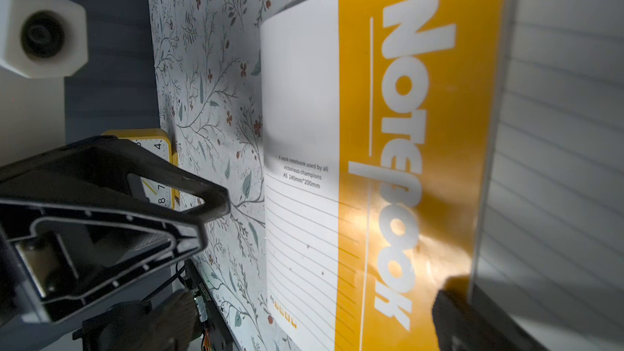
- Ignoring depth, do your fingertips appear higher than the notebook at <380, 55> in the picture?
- No.
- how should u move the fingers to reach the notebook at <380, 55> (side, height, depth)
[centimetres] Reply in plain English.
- Roughly 2.7 centimeters to the right, 7.7 centimeters up and 5.5 centimeters forward.
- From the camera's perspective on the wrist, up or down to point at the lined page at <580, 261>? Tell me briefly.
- Direction: up.
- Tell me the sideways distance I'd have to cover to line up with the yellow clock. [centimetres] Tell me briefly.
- Best guess: 27.7 centimeters to the left.
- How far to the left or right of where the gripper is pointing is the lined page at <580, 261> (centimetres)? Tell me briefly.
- Roughly 7.7 centimeters to the right.
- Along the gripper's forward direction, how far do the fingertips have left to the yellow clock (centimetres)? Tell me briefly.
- About 32.4 centimeters, forward only.
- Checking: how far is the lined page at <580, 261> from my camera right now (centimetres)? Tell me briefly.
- 7.3 centimeters, roughly.
